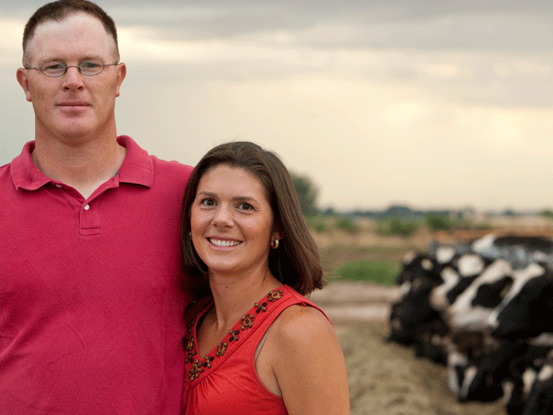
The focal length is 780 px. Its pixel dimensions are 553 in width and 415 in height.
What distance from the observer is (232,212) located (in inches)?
105

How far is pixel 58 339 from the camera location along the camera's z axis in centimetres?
253

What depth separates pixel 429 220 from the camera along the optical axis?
45.2 metres

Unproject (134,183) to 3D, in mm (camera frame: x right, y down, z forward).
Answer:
(-512, -85, 2796)

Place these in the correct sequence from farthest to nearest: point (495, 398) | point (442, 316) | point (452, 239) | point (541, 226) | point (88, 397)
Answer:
point (541, 226) > point (452, 239) > point (442, 316) > point (495, 398) > point (88, 397)

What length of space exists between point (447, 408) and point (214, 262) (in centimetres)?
762

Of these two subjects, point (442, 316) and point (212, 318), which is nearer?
point (212, 318)

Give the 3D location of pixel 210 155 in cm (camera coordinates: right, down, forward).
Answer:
(-24, -19, 277)

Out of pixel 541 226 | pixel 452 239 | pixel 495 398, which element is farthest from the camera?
pixel 541 226

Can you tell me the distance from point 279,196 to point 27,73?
39.3 inches

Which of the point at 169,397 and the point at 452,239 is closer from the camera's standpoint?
the point at 169,397

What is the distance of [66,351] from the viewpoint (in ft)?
8.27

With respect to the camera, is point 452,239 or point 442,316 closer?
point 442,316

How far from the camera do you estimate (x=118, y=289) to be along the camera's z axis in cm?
259

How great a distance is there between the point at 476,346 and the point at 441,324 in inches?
65.4

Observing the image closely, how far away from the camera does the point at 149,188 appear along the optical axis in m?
2.83

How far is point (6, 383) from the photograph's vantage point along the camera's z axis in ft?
8.36

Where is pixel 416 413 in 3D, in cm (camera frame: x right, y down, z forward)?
(159, 234, 885)

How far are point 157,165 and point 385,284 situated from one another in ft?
78.1

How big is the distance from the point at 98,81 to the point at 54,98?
16 cm

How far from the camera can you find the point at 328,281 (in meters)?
3.16

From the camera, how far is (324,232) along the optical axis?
44774mm

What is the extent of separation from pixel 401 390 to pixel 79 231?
799cm
